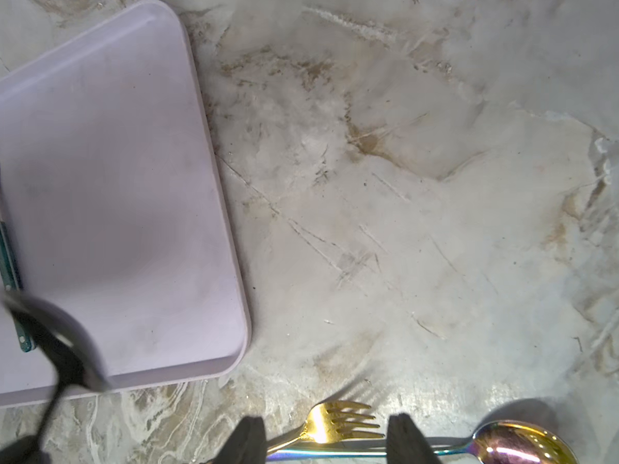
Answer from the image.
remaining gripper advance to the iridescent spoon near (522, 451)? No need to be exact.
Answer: Around 64 mm.
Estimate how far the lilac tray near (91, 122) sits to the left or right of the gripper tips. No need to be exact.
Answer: 203 mm left.
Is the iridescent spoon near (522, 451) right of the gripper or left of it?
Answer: Right.
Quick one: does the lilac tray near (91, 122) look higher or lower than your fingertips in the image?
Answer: Higher.
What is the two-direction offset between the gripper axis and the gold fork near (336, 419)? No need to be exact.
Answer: 4 mm right / 131 mm down.
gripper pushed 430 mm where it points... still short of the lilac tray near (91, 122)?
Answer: Nope.
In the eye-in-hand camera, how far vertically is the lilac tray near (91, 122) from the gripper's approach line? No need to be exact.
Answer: 37 mm up.
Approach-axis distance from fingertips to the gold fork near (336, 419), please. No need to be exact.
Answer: Around 104 mm.
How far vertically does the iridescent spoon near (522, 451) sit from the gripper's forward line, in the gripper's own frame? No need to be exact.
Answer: 103 mm down.
